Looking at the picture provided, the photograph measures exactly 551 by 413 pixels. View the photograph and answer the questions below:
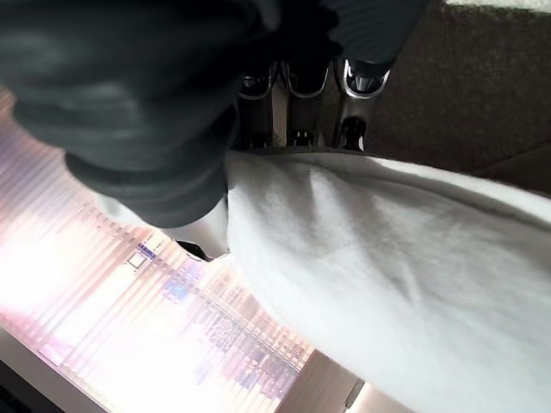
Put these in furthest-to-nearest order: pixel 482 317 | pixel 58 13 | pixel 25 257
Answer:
pixel 25 257
pixel 482 317
pixel 58 13

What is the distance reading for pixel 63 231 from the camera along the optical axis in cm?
82.8

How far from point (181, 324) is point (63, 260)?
40.1cm

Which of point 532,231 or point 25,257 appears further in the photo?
point 25,257

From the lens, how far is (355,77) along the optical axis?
95 millimetres

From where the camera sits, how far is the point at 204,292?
2.941 ft

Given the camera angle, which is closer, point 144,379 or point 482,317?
point 482,317

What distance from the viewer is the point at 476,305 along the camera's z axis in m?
0.07

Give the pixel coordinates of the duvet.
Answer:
[370,249]

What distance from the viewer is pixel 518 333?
0.07m

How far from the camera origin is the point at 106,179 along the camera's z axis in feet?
0.21

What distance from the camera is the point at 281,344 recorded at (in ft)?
3.03

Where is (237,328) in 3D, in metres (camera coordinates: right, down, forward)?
(-0.084, 0.359, 0.900)

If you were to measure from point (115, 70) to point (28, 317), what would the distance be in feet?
3.35

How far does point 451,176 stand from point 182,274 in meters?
0.89

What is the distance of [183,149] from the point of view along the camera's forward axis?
63mm

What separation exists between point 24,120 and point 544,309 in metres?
0.13

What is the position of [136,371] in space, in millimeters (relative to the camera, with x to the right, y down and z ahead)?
(-374, 450, 810)
